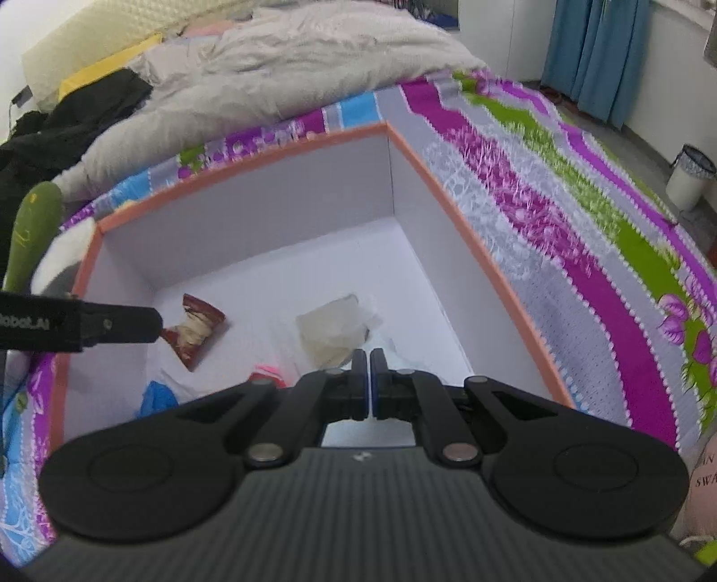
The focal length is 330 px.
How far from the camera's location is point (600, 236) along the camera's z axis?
0.32m

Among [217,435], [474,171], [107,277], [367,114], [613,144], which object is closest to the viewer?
[217,435]

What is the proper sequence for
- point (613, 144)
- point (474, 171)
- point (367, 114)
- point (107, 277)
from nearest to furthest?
point (107, 277), point (474, 171), point (367, 114), point (613, 144)

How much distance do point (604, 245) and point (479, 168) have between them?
0.18m

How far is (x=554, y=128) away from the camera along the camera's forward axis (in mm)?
448

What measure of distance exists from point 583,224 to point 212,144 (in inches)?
21.39

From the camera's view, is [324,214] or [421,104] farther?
[421,104]

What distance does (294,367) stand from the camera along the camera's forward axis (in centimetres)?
27.1

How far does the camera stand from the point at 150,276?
12.46 inches

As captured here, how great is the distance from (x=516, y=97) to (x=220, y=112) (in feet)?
1.71

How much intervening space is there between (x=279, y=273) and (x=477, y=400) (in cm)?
28.1

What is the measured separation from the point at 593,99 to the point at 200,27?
2132 millimetres

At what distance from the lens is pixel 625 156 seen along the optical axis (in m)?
1.31

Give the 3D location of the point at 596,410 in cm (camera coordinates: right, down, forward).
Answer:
(18.9, 10.9, 20.7)

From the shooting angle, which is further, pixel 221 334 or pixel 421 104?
pixel 421 104

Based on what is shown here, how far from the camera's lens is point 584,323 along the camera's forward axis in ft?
0.83

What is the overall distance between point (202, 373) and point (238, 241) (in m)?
0.14

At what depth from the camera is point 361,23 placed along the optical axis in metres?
0.74

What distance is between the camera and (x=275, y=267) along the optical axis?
13.23 inches

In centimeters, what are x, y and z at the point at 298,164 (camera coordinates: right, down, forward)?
(-5.9, -10.0, 28.2)

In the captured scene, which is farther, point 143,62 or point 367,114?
point 143,62

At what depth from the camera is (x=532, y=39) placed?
1.39 metres

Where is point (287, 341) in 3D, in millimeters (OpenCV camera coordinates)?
(-68, 57, 286)
